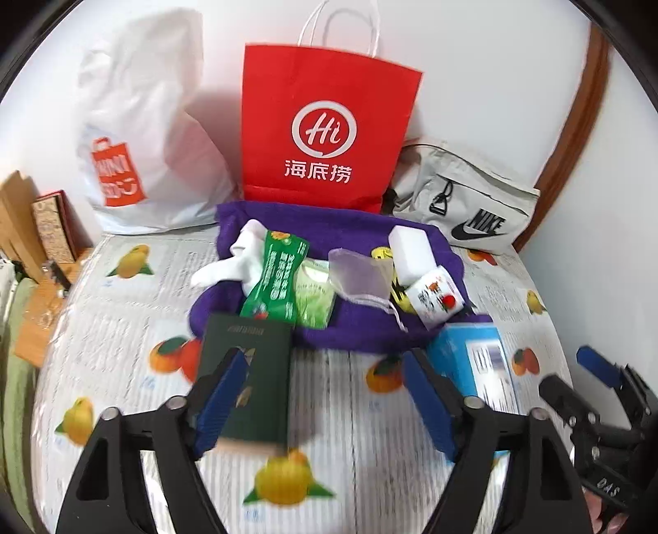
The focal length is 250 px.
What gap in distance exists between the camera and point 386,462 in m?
0.205

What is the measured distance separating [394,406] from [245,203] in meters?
0.337

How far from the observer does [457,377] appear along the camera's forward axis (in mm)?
222

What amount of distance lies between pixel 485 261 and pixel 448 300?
0.237 m

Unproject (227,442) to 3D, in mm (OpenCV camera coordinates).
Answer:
(-71, 115, 148)

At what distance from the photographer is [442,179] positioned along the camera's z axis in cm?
36.2

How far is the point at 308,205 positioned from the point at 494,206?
1.110ft

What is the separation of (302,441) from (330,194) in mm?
332

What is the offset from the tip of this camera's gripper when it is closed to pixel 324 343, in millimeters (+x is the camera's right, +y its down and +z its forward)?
(-1, 25, 126)

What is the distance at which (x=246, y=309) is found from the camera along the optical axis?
24.5 centimetres

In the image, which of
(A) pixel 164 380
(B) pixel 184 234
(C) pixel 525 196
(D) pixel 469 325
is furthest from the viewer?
(C) pixel 525 196

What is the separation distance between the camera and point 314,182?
1.162 ft

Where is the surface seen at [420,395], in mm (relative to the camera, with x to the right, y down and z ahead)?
(39, 45, 91)

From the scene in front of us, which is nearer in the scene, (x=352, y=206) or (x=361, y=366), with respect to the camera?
(x=361, y=366)

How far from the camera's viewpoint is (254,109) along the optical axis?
26.0 cm

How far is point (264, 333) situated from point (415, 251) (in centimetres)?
21.5

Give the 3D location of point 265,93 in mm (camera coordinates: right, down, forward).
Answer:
(-75, -241, 243)

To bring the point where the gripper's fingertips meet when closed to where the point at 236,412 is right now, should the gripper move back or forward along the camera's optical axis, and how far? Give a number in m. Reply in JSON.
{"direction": "forward", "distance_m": 0.033}

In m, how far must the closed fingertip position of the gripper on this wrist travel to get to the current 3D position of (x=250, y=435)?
0.096

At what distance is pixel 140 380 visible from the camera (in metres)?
0.206

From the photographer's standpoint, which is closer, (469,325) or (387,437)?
(387,437)

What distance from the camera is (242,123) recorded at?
0.277 meters

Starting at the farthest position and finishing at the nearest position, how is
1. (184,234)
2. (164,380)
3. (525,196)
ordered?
(525,196) → (184,234) → (164,380)

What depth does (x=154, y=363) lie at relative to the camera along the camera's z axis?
0.729 feet

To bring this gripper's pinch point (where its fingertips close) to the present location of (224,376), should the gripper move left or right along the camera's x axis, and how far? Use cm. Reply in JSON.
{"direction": "left", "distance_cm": 3.8}

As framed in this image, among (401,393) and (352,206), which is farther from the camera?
(352,206)

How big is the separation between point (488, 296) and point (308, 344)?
0.335 metres
